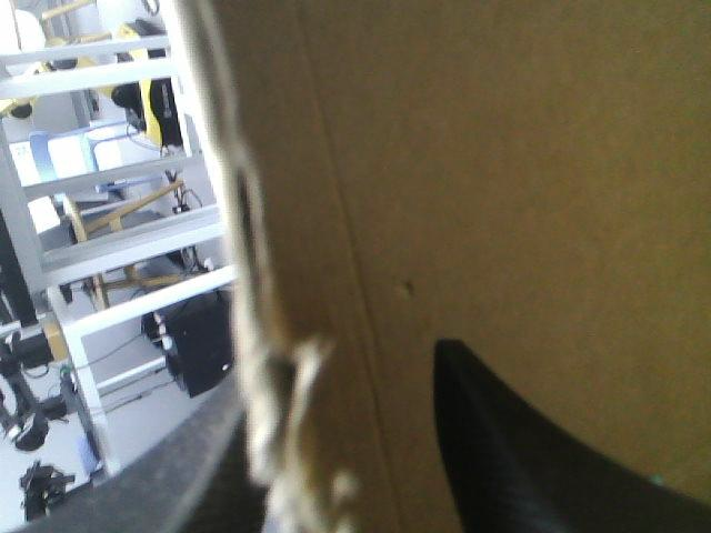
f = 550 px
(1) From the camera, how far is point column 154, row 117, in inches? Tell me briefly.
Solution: From the viewpoint of this photo, point column 154, row 117 is 132.5 in away.
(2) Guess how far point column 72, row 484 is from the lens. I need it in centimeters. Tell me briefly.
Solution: Point column 72, row 484 has a depth from the camera of 200.8 cm.
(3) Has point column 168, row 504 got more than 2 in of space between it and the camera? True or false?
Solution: True
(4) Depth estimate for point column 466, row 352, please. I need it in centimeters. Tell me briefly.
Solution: From where the picture was taken, point column 466, row 352 is about 10.8 cm away.
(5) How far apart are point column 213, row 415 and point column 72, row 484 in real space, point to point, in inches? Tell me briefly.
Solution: The estimated distance from point column 72, row 484 to point column 213, row 415 is 91.5 in.
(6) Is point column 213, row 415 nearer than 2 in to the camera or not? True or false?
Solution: False
